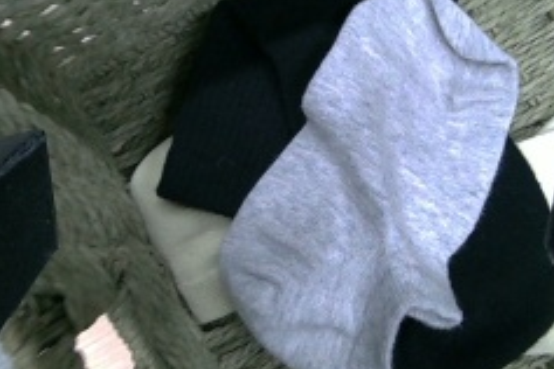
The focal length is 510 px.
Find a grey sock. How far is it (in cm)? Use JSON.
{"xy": [358, 216], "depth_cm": 16.2}
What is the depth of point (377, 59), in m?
0.17
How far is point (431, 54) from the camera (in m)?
0.19
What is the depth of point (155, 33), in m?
0.20
